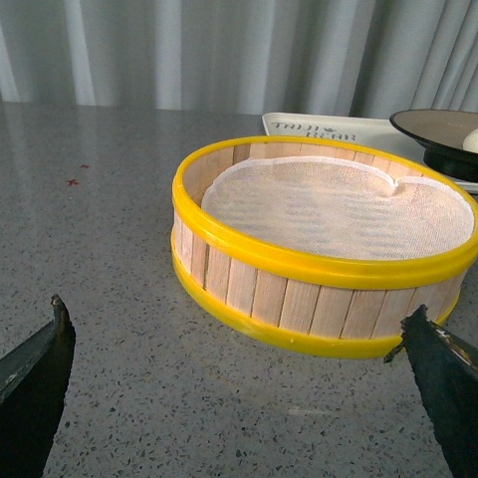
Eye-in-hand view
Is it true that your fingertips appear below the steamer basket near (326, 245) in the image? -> Yes.
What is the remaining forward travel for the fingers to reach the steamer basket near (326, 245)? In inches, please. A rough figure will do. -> The forward distance from the fingertips along the tool axis to the steamer basket near (326, 245) is 7 in.
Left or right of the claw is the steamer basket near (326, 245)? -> The side of the gripper that the steamer basket near (326, 245) is on is the right.
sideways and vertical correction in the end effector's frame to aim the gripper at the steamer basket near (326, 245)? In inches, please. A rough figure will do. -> Aligning the claw with the steamer basket near (326, 245) in the end effector's frame takes 3 in to the right and 3 in down.
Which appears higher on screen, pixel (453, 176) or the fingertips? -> In the image, pixel (453, 176) appears higher than the fingertips.
